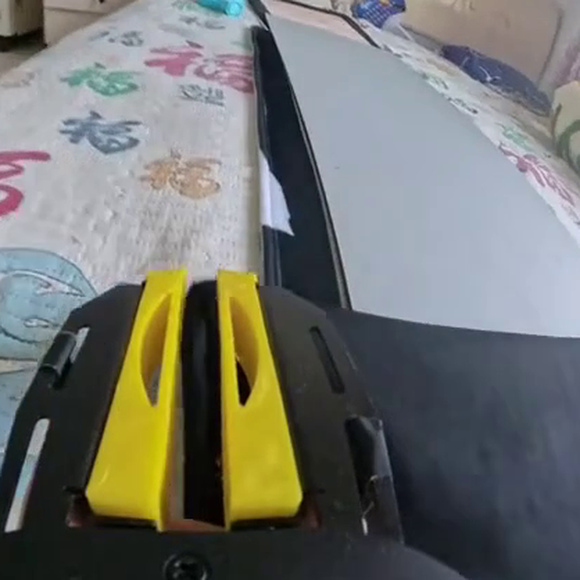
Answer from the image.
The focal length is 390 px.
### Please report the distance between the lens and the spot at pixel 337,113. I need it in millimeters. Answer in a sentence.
The camera sees the spot at pixel 337,113 at a depth of 750 mm.

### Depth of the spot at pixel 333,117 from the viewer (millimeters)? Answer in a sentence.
The z-distance from the camera to the spot at pixel 333,117 is 725 mm.

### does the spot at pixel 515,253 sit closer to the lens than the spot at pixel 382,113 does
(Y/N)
Y

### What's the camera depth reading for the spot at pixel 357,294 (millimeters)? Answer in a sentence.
The distance between the lens and the spot at pixel 357,294 is 416 mm.

